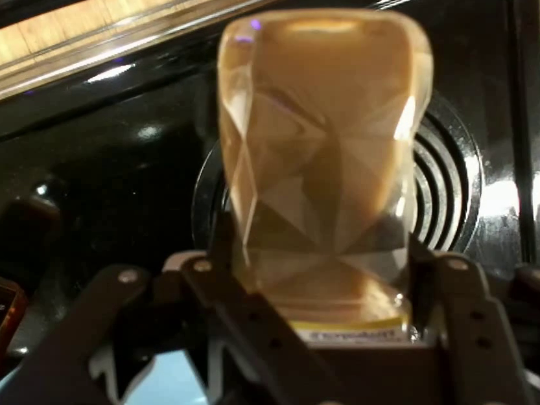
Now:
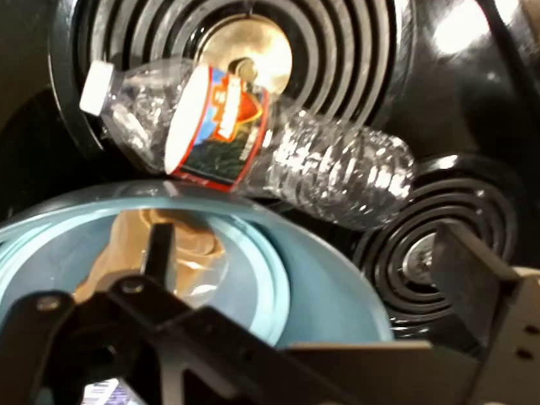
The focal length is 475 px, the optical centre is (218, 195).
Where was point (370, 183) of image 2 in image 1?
hidden
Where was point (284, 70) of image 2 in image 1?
hidden
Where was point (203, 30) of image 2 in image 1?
hidden
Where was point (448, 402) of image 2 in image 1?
on the gripper
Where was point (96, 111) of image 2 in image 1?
hidden
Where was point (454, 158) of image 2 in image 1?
hidden
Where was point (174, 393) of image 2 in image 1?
on the gripper
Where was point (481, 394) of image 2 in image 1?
on the gripper
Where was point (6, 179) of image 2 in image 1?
[135, 237]
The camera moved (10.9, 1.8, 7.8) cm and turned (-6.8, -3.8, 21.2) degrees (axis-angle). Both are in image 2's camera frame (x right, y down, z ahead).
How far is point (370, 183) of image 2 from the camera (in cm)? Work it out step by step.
Same point in image 1: hidden, so can't triangulate
Depth by eye ≈ 27.3 cm
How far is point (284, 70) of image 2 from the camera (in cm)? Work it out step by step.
Same point in image 1: hidden, so can't triangulate
Depth by eye ≈ 31.4 cm
